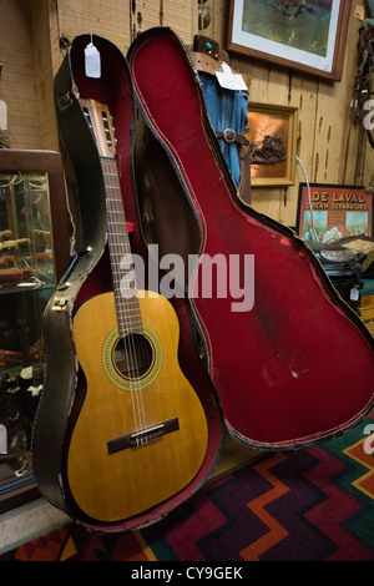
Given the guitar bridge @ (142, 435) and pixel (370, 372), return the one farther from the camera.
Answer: Pixel (370, 372).
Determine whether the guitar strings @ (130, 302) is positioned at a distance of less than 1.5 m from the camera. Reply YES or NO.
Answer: YES.
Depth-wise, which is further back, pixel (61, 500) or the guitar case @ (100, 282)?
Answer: The guitar case @ (100, 282).
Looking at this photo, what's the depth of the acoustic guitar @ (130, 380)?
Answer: 0.960 m.
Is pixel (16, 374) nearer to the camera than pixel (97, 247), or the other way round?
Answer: Pixel (97, 247).
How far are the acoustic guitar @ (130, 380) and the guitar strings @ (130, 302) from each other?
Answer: 0.180 m.
